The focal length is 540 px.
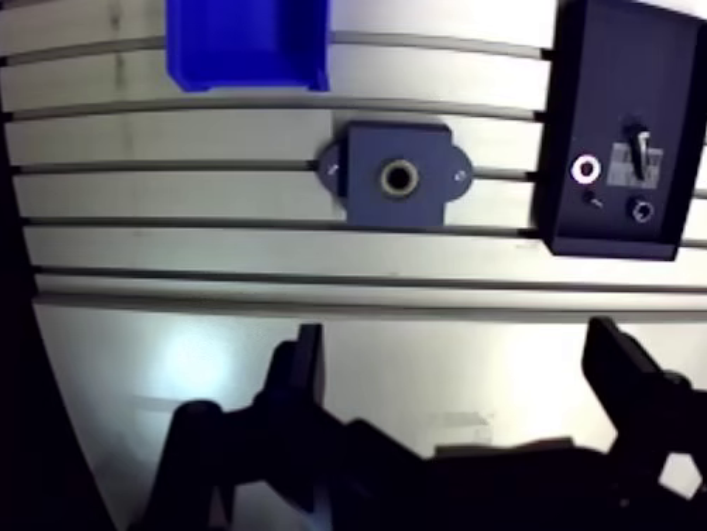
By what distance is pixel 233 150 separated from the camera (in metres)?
0.410

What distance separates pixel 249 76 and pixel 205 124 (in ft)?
0.230

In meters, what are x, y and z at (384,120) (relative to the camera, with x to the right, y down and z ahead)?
(0.023, -0.108, 0.393)

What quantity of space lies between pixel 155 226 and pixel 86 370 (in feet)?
0.592

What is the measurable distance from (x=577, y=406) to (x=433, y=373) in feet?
0.548

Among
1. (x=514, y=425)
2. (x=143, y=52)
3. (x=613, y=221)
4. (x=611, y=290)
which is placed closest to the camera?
(x=143, y=52)

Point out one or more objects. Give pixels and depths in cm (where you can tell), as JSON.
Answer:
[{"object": "small nut", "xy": [642, 212], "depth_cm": 41.6}, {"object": "black tray", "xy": [625, 58], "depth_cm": 36.4}, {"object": "dark grey housing", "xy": [398, 177], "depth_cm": 39.9}, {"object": "shiny ring", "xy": [586, 170]}, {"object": "bolt", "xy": [639, 146], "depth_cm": 38.3}, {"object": "slotted table", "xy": [189, 254], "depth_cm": 45.2}]

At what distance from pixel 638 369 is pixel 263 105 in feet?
1.116

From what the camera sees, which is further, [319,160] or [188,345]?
[188,345]

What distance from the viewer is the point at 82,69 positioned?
377 millimetres

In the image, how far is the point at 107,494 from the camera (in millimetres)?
589

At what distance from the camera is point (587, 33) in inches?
13.16

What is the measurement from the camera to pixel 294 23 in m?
0.362

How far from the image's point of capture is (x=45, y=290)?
0.470 meters

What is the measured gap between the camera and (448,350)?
48.6 cm

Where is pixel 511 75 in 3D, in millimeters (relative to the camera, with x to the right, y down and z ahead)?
(119, -144, 380)

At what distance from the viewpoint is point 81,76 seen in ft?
1.243

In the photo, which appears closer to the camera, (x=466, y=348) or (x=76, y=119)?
(x=76, y=119)
